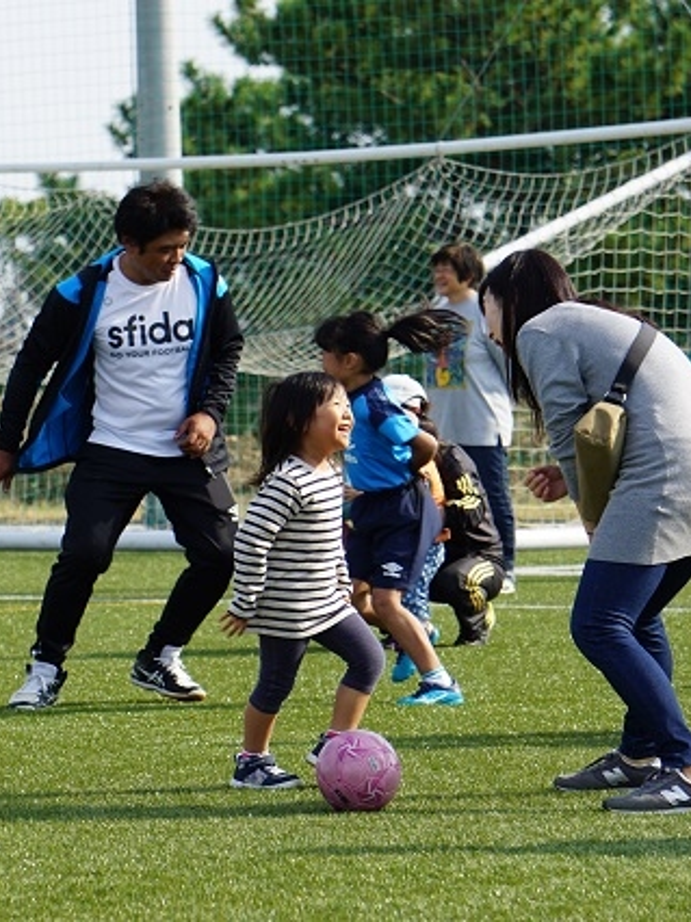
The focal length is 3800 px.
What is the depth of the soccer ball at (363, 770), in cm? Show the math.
Edge pixels: (315, 769), (402, 769)
Actual span: about 22.1 cm
Span in pixels = 402 - 315 = 87 px
Depth = focal length * actual span / span in pixels = 3800 * 22.1 / 87 = 965.3 cm
